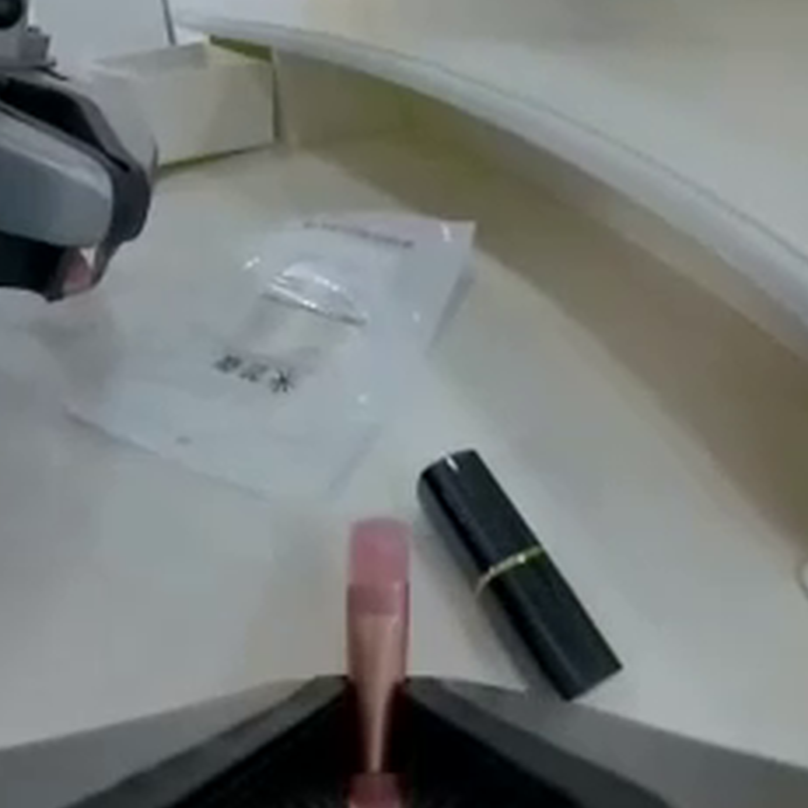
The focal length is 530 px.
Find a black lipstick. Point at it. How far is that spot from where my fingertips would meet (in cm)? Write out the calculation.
Where the fingertips would meet: pixel (350, 657), depth ≈ 10.7 cm
Black lipstick: pixel (522, 571), depth ≈ 13.1 cm
Ahead = object depth - fingertip depth = 13.1 - 10.7 = 2.4 cm
Right of the fingertips ≈ 4.3 cm
Down from the fingertips ≈ -1.1 cm
Straight-line distance = √(ahead² + right² + down²) = √(2.4² + 4.3² + (-1.1)²) = 5.0 cm
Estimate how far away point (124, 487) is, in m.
0.172
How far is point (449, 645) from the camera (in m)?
0.138
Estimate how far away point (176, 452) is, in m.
0.181
